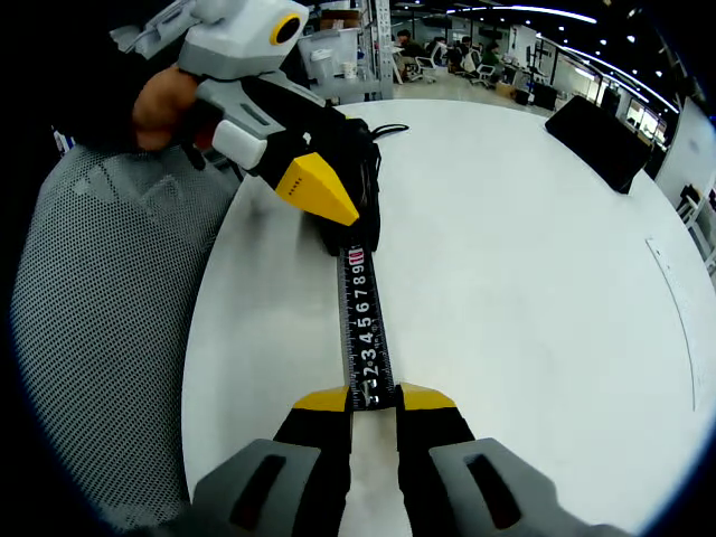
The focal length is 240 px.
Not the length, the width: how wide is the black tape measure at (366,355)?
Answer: Something like 2.5 centimeters.
